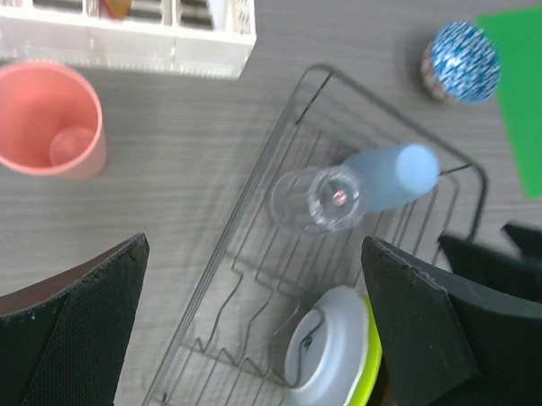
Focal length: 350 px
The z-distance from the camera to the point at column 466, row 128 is 545 millimetres.
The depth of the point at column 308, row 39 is 478 millimetres.
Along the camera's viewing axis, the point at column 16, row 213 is 358 millimetres out.
